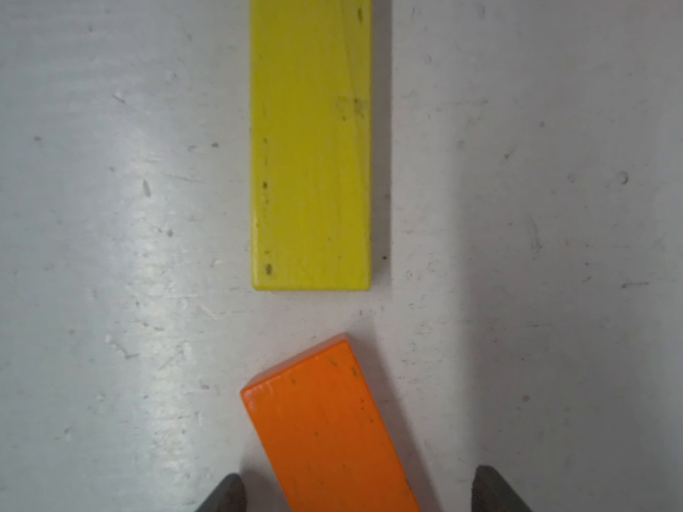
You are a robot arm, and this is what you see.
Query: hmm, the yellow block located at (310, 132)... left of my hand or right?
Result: left
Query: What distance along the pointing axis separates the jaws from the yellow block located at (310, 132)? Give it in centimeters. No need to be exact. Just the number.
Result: 3
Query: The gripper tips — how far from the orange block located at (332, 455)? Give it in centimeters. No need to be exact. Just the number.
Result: 2
